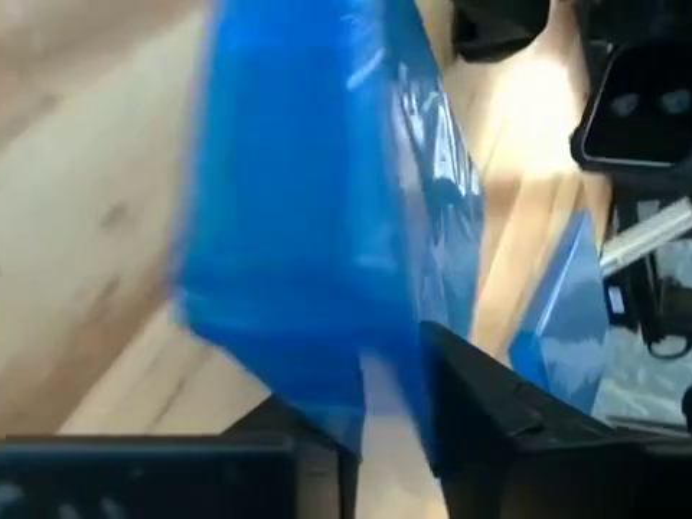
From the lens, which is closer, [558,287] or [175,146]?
[175,146]

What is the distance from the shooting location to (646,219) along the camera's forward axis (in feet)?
1.594

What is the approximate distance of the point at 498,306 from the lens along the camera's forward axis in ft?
0.894

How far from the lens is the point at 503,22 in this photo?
0.195 m

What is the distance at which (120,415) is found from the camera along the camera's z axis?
0.336 ft

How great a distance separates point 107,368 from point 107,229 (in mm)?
30

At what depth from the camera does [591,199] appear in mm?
446

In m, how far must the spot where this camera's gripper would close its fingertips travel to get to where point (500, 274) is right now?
0.187

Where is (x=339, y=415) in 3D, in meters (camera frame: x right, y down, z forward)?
(-0.001, 0.022, 0.065)

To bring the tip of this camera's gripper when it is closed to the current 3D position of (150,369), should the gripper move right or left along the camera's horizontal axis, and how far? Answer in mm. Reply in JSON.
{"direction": "left", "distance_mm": 57}

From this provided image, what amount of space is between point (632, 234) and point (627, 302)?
19.1 centimetres

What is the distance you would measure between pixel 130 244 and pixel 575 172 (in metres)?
0.403

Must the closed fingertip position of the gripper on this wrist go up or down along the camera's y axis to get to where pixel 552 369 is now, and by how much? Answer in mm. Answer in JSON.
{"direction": "down", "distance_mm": 53}

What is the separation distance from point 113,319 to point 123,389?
0.052ft

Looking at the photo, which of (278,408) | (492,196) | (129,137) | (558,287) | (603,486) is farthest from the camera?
(558,287)

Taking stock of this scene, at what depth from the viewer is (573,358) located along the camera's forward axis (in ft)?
1.127

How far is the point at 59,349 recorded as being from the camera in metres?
0.093

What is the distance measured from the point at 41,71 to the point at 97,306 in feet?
0.157

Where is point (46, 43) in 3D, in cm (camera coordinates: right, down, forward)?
(-5.9, -4.3, 9.3)

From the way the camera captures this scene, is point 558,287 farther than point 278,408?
Yes

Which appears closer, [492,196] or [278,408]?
[278,408]

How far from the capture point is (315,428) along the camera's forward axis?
0.060 meters

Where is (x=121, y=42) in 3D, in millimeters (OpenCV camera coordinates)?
(-50, -48, 104)

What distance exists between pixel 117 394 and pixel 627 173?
6.97 inches

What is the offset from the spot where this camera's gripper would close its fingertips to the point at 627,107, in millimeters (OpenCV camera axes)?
(93, -77, 62)

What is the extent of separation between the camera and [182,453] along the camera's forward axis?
3.5cm

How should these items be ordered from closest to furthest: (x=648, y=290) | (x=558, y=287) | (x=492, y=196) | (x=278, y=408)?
(x=278, y=408), (x=492, y=196), (x=558, y=287), (x=648, y=290)
